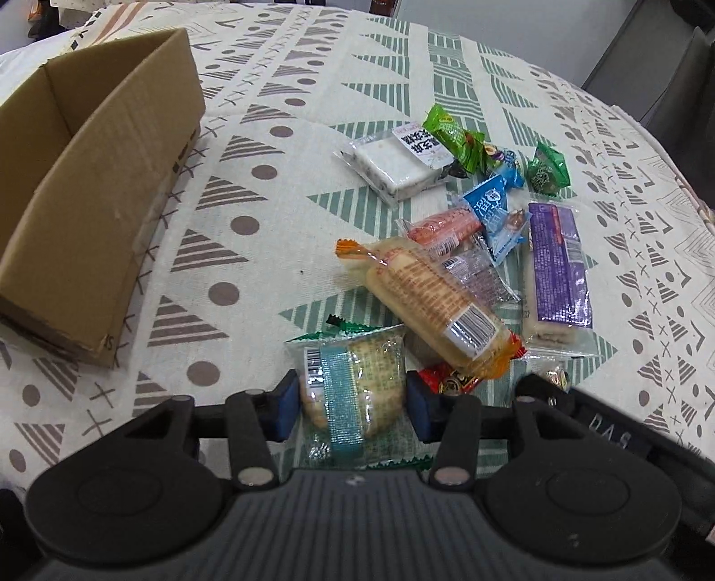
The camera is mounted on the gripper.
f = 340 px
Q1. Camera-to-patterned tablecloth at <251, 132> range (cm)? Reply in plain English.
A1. It's about 23.4 centimetres away.

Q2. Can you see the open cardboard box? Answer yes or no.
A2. yes

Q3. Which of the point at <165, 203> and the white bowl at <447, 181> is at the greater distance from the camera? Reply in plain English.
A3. I can't spot any white bowl.

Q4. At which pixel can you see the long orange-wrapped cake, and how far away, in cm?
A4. <440, 307>, 14.9 centimetres

